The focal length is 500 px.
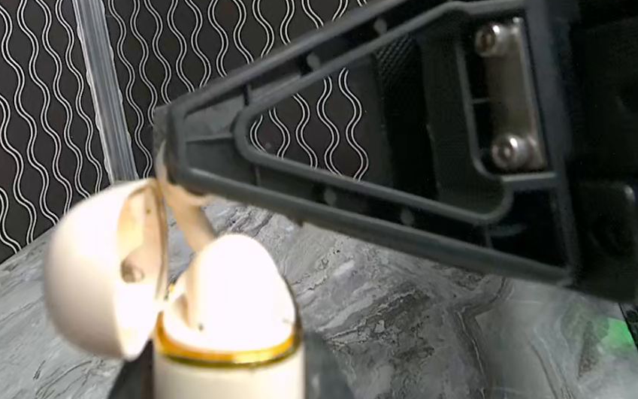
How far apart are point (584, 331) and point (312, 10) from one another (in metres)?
0.483

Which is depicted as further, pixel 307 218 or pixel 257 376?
pixel 307 218

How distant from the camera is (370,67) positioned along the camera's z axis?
128 mm

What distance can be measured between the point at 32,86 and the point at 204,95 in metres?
0.796

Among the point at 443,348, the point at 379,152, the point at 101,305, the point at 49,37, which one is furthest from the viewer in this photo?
the point at 49,37

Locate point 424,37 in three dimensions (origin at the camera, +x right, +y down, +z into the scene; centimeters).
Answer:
(2.3, -3.5, 11.4)

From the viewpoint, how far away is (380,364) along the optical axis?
472 mm

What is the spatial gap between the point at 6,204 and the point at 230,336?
786mm

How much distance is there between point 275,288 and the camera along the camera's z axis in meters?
0.082

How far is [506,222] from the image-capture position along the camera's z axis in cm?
11.4

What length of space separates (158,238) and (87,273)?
0.055ft

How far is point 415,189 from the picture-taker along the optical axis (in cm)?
13.0

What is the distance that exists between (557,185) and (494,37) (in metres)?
0.029

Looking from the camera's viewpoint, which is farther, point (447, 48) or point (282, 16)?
point (282, 16)

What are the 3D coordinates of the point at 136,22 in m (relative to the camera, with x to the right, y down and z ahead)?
(-0.326, -0.292, 0.827)

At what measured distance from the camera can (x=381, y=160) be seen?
13.4 centimetres

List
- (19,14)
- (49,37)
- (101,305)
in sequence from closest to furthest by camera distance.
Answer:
(101,305) < (19,14) < (49,37)

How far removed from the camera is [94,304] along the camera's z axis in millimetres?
68

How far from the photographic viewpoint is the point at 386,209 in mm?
109

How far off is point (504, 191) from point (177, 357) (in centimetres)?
7.0

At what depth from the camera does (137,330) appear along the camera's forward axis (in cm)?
7.5

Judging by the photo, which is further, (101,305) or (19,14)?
(19,14)

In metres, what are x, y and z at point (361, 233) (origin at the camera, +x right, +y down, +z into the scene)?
(0.008, 0.005, 0.109)
